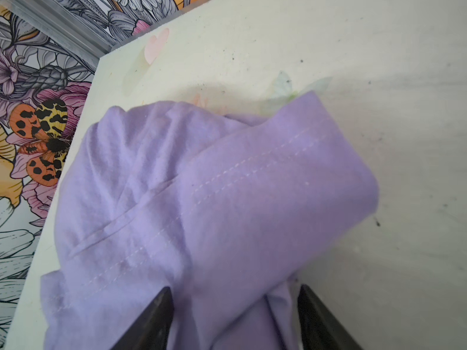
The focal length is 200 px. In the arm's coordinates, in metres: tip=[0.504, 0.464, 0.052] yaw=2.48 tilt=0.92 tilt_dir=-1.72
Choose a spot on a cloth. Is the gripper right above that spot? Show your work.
Cloth: at (202, 201)
Going straight down, the gripper lands at: (232, 297)
Gap right in the image ~ -0.002 m
Gap up in the image ~ 0.039 m
Image right, in the arm's axes = (cos(yaw), sin(yaw)) = (cos(2.48), sin(2.48)) = (-0.789, 0.614)
Image up, in the arm's axes = (-sin(yaw), cos(yaw)) = (-0.614, -0.789)
Move = gap right * image right + gap up * image up = -0.002 * (-0.789, 0.614) + 0.039 * (-0.614, -0.789) = (-0.022, -0.032) m
Goal = tip + move = (0.504, 0.464) + (-0.022, -0.032) = (0.482, 0.432) m
Length of the move = sqrt((-0.022)**2 + (-0.032)**2) = 0.039 m
Lined up (within 0.02 m)? 0.039 >= 0.02, so no
